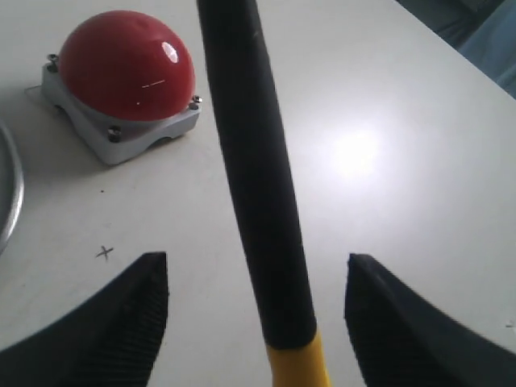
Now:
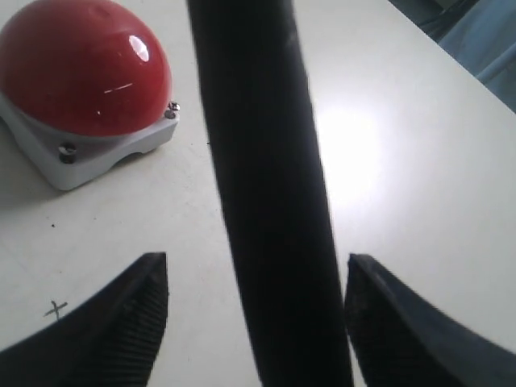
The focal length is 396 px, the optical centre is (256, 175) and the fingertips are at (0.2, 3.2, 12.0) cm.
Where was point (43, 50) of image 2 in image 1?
[97, 54]
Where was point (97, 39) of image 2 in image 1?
[137, 45]
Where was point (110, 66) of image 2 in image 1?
[146, 66]
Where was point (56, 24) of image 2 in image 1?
[107, 34]
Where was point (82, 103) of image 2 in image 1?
[125, 95]
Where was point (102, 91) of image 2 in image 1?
[141, 86]
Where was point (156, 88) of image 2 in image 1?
[182, 84]
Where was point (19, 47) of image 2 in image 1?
[78, 52]
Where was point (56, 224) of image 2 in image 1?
[104, 190]
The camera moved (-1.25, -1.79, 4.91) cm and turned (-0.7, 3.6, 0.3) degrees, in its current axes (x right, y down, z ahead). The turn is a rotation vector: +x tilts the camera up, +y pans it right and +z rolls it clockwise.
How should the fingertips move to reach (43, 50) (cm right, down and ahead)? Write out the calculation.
Same point in image 1: (97, 54)
Lens distortion: small
Corrected for the turn = (97, 54) rotated by (0.7, -3.6, -0.3) degrees = (66, 46)
Shift in x = 66 - 43 = 23 px
Pixels from centre = 66 - 256 = -190 px
Depth = (focal length * move right - pixels from centre * move ahead) / shift = (396 * (-1.25) - (-190) * 4.91) / 23 = (-495 - (-932.9)) / 23 = 437.9 / 23 = 19.0 cm
Right of the camera ~ -10.1 cm
Down from the camera ~ -5.9 cm
Offset = (right, down, depth) - fingertips = (-10.1, -5.9, 19.0) - (0.2, 3.2, 12.0) = (-10.3, -9.1, 7.0) cm
If I closed now, would that point be between the fingertips? no
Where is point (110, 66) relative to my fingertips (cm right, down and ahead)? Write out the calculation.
Same point in image 1: (146, 66)
Lens distortion: small
Corrected for the turn = (146, 66) rotated by (0.7, -3.6, -0.3) degrees = (118, 59)
Shift in x = 118 - 110 = 8 px, too small to triangulate
Estimated depth ~ 20.0 cm
Right of the camera = (x - centre x) * depth / focal length = (110 - 256) * 20.0 / 396 = -7.4 cm
Down from the camera = (y - centre y) * depth / focal length = (66 - 175) * 20.0 / 396 = -5.5 cm
Offset = (right, down, depth) - fingertips = (-7.4, -5.5, 20.0) - (0.2, 3.2, 12.0) = (-7.6, -8.7, 8.0) cm
If I closed now, would that point be between the fingertips? no
